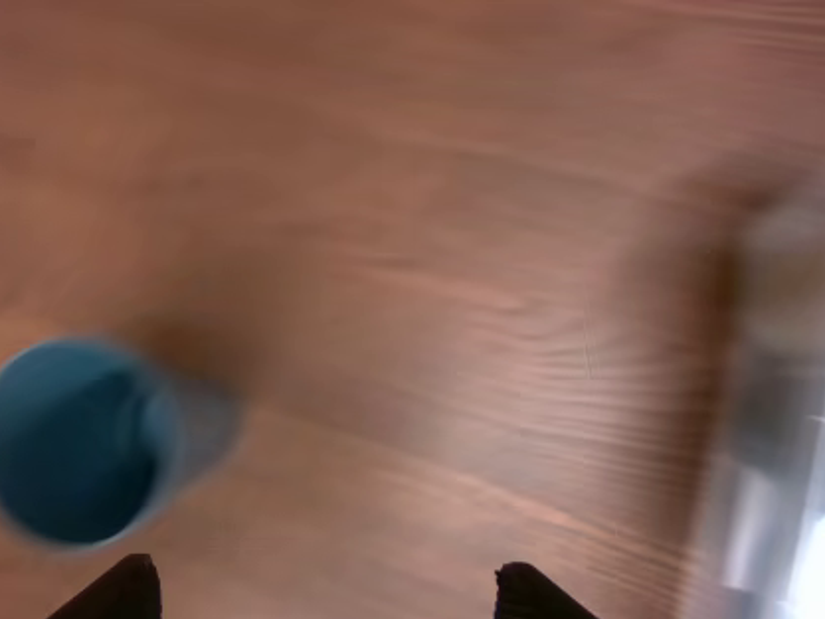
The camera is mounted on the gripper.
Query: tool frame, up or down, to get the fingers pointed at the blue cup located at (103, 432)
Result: down
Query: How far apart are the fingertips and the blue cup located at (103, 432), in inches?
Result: 12.8 inches
